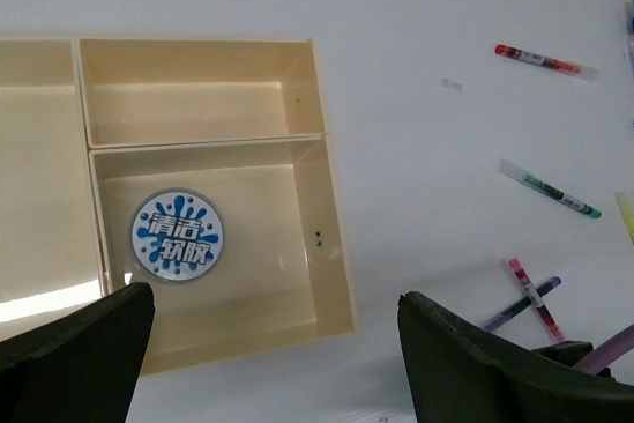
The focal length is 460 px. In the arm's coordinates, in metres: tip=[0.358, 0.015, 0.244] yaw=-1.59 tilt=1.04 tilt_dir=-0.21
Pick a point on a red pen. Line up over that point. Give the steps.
Red pen: at (520, 274)
Going straight down, the gripper lands at: (198, 300)
Offset right in the picture ≈ 0.313 m
Offset up in the picture ≈ 0.028 m
Picture right, in the arm's axes = (cos(yaw), sin(yaw)) = (cos(-1.59), sin(-1.59)) = (-0.019, -1.000)
Picture up, in the arm's axes = (-sin(yaw), cos(yaw)) = (1.000, -0.019)
Move = offset right * picture right + offset up * picture up = 0.313 * (-0.019, -1.000) + 0.028 * (1.000, -0.019) = (0.022, -0.314) m
Target = tip + move = (0.358, 0.015) + (0.022, -0.314) = (0.380, -0.299) m
Length of the move = sqrt(0.022^2 + (-0.314)^2) = 0.315 m
Lined up before moving (within 0.02 m)? 0.315 >= 0.02, so no
